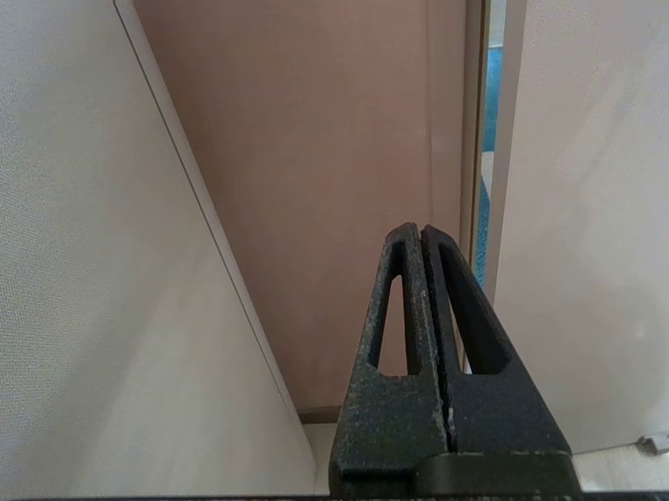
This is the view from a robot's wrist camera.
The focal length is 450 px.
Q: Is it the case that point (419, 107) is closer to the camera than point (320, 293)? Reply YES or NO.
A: YES.
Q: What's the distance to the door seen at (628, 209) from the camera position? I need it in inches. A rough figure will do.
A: Approximately 17 in.
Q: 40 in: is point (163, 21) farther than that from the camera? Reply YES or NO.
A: NO.
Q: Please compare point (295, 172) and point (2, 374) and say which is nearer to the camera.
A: Point (2, 374).
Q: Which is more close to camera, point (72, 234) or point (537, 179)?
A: Point (72, 234).
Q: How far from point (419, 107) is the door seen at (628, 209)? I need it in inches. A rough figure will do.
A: Approximately 10 in.
